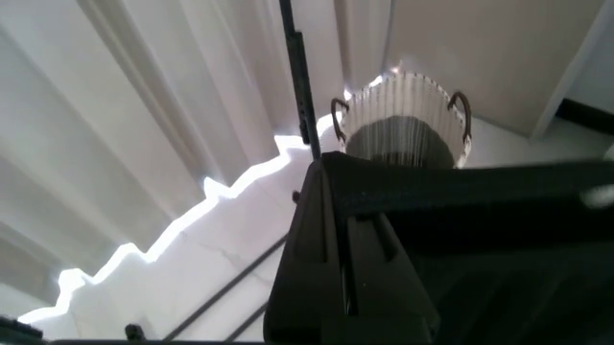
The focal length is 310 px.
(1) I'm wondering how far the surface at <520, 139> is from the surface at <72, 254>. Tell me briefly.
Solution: roughly 1.79 m
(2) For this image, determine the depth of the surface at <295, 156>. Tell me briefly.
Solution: 1.43 m.
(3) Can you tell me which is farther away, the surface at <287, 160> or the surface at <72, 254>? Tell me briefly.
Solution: I think the surface at <287, 160>.
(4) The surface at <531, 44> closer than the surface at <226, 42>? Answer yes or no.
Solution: no
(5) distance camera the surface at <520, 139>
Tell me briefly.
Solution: Approximately 1.34 m.
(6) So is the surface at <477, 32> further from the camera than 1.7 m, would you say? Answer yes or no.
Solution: no
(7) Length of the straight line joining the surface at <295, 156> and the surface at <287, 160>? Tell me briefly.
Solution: Somewhere around 0.04 m.
